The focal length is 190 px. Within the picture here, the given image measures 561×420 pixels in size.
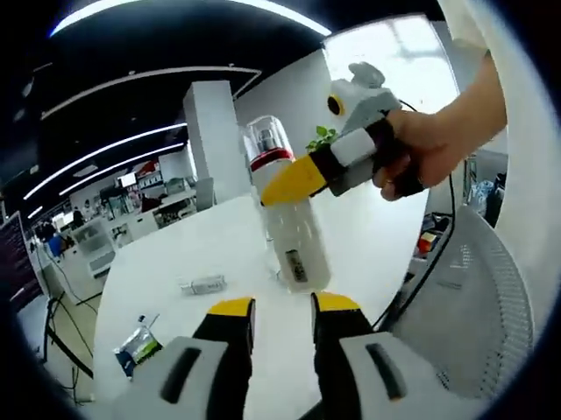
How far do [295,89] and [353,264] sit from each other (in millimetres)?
3161

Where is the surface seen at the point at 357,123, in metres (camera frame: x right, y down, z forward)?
(0.078, -0.092, 0.170)

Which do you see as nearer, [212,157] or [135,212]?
[135,212]

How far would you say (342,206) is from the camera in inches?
28.46

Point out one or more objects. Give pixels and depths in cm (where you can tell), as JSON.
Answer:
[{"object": "sachet", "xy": [138, 347]}, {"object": "white table", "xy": [175, 254], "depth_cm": 59.6}, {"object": "tall white bottle", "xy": [296, 245], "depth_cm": 14.3}, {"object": "small tube", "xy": [203, 284], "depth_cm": 36.2}]

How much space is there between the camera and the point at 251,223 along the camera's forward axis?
0.75 metres

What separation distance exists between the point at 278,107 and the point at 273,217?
3.49m

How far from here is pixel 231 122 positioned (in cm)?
296.2

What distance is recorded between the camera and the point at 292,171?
0.13 metres

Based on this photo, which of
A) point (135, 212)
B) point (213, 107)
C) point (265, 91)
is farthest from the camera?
point (265, 91)

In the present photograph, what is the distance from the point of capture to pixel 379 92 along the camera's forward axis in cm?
14.3

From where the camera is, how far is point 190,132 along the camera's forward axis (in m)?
2.87

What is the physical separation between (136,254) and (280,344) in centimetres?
82.1

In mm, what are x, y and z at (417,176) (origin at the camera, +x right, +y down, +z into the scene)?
(145, -37, 160)

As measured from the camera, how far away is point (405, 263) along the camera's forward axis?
1.046ft

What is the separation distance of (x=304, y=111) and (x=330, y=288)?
2992 millimetres

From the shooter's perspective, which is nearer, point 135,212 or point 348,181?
point 348,181

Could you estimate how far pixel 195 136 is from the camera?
109.33 inches
